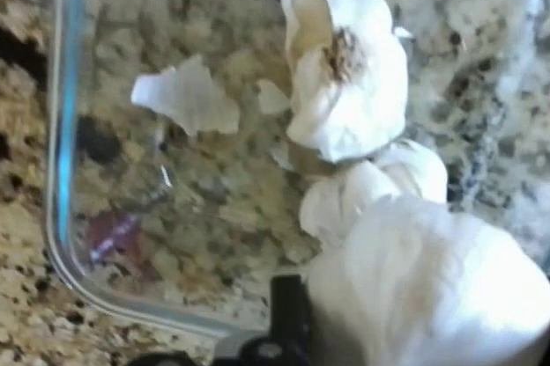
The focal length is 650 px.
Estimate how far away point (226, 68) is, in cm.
24.3
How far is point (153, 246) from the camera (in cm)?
28.1
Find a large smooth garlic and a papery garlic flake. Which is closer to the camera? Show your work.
Large smooth garlic: at (431, 293), depth ≈ 13.5 cm
Papery garlic flake: at (180, 92), depth ≈ 23.9 cm
Comparison: 13.5 < 23.9
Answer: large smooth garlic
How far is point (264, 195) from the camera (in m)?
0.26
